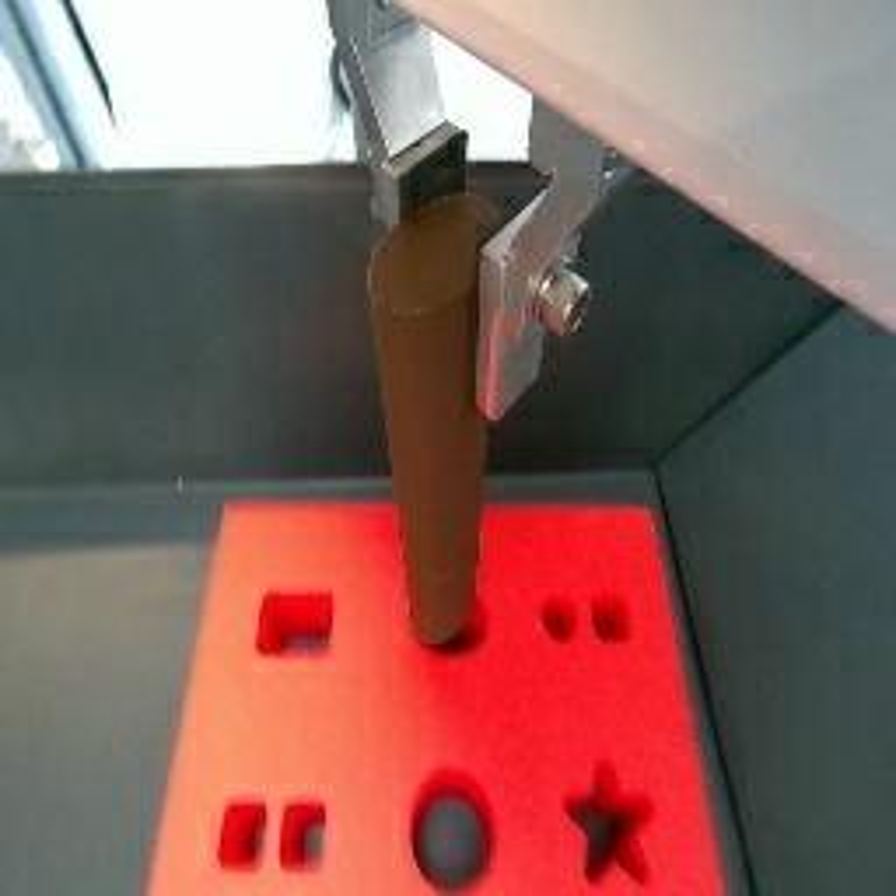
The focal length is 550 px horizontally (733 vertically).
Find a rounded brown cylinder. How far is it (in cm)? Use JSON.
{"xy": [425, 274], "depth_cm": 12.9}
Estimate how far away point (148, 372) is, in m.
0.312
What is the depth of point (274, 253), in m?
0.283
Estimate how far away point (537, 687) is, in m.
0.251
